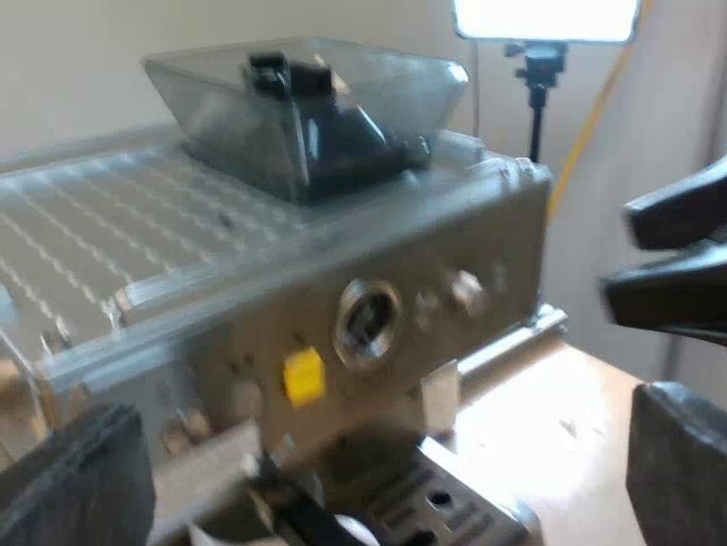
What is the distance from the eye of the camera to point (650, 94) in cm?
118.8

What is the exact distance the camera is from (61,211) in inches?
14.45

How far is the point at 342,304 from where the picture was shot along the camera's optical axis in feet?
1.079

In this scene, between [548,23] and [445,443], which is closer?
[445,443]

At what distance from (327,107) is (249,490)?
208mm

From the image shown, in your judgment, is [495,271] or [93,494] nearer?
[93,494]

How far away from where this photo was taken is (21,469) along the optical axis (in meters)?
0.094

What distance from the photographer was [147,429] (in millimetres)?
276

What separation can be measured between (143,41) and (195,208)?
51.3 cm

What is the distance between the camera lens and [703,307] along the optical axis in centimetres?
27.3

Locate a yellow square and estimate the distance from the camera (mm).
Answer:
[303,375], 322 mm

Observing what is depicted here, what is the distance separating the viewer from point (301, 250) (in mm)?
321

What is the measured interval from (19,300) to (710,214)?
1.004ft

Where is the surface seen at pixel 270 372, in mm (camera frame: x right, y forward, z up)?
(-46, 311, -37)

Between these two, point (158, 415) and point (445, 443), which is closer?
point (158, 415)

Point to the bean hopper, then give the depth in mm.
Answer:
(307, 102), 353 mm

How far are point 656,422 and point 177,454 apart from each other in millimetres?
228

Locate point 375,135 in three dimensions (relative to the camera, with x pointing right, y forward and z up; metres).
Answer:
(0.002, 0.395, 0.088)

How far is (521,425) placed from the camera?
71.3cm

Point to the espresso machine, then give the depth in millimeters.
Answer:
(454,262), 378 millimeters
